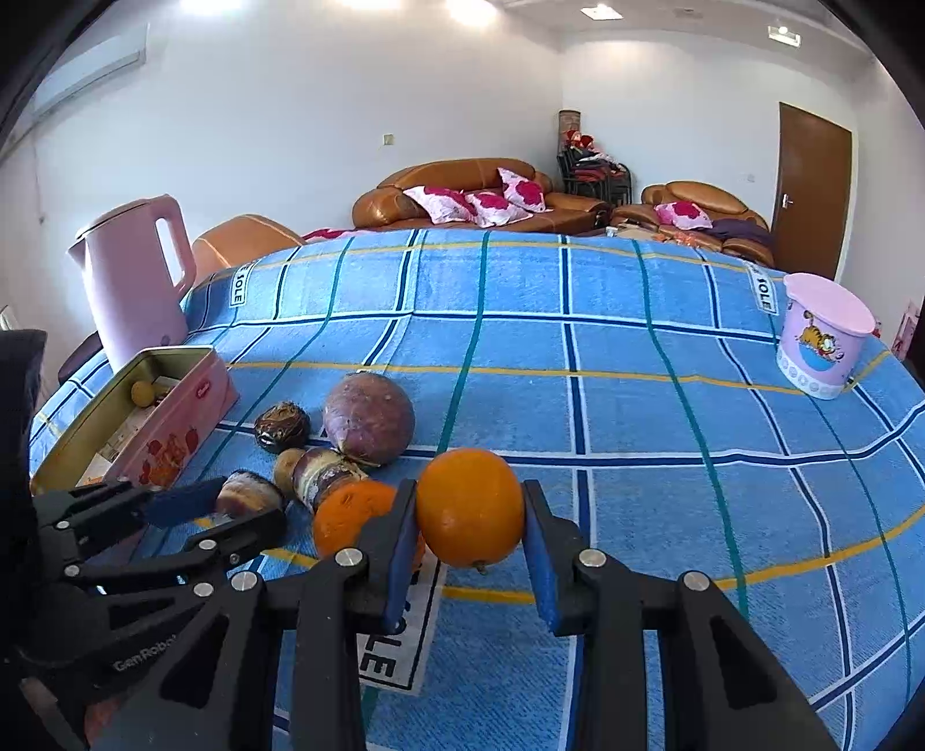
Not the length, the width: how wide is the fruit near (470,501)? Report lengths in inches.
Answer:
1.3 inches
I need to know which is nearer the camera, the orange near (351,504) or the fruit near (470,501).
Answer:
the fruit
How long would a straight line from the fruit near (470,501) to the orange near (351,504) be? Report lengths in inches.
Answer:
2.0 inches
